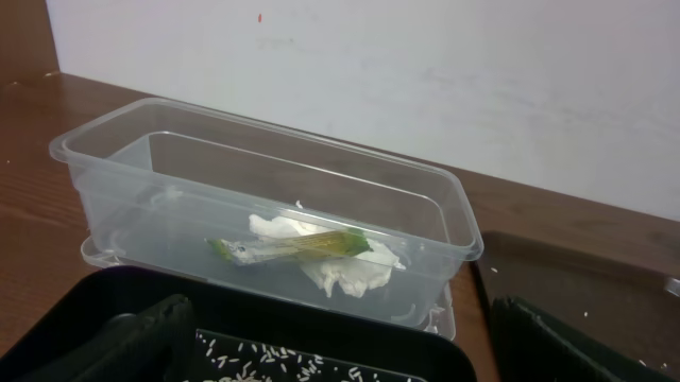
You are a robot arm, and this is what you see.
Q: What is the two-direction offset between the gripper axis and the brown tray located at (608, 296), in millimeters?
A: 306 mm right, 209 mm down.
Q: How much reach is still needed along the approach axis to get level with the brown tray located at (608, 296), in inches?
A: Around 9.1 in.
